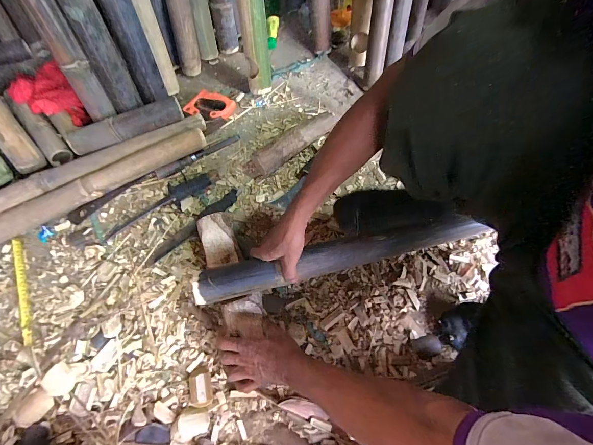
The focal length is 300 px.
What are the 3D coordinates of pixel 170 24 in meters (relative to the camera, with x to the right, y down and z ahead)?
(-0.349, -0.546, 0.798)

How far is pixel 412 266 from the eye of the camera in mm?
667

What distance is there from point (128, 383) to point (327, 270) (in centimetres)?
42.5

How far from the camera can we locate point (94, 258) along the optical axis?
0.635m

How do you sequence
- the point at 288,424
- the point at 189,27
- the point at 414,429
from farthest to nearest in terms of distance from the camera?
the point at 189,27
the point at 288,424
the point at 414,429

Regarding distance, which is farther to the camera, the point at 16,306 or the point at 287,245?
the point at 16,306

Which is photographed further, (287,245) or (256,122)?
(256,122)

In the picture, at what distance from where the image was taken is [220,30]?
0.888 m

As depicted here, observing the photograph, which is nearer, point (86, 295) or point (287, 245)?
point (287, 245)

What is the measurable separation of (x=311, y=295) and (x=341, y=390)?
27.5 cm

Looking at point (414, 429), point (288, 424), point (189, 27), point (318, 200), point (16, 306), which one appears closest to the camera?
point (414, 429)

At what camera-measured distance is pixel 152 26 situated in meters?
0.735

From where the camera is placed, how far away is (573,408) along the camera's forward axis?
0.337 meters

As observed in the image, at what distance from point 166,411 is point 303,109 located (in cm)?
79.3

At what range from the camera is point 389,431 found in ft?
0.973

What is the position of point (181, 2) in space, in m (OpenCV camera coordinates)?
(-0.306, -0.586, 0.773)

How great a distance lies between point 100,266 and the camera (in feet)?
2.069

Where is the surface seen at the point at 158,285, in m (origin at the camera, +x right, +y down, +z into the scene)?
(-0.294, 0.135, 0.620)

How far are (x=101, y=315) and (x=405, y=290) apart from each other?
25.10 inches

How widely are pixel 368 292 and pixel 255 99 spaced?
0.620 meters

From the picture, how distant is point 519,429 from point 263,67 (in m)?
0.864

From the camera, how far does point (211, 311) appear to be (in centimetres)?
60.8

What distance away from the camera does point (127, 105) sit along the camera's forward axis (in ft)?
2.318
